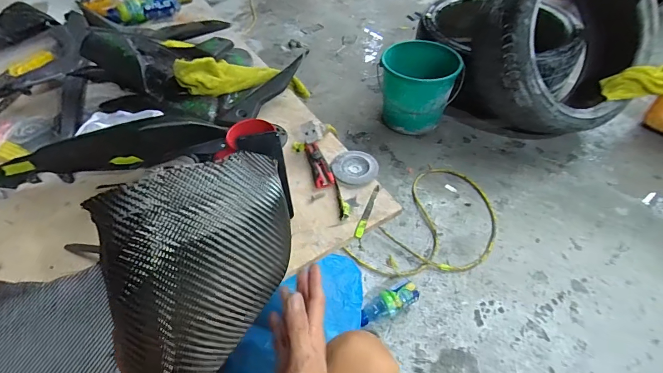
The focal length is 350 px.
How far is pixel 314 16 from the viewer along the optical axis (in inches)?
80.87

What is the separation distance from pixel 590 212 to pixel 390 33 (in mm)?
1302

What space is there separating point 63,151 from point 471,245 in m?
1.016

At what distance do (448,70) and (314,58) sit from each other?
0.766 meters

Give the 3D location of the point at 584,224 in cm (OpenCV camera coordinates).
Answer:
(76.8, 11.6, 107.6)

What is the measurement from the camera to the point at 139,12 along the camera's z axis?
1.100m

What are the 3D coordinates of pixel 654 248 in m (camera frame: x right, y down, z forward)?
(0.949, 0.182, 1.042)

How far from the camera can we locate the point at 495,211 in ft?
3.665

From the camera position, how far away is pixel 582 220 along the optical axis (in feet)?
3.557

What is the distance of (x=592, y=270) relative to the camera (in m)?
0.981

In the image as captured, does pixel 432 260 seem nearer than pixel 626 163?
Yes

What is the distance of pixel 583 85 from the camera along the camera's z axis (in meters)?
1.359

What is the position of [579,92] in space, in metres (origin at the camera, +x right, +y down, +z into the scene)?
(0.963, -0.366, 1.377)

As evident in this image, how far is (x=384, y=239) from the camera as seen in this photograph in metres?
1.062

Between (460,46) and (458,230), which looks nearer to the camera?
(458,230)

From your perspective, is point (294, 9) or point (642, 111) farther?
point (294, 9)

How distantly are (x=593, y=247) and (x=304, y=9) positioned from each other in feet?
6.236

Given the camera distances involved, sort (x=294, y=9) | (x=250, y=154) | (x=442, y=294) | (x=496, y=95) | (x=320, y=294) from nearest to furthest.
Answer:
(x=250, y=154), (x=320, y=294), (x=442, y=294), (x=496, y=95), (x=294, y=9)

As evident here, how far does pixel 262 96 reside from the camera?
0.832 meters

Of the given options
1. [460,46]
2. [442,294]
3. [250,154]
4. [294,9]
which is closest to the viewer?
[250,154]

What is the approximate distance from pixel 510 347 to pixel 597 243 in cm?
44.8

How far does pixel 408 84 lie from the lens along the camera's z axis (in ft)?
3.975

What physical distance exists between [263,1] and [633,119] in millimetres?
1970
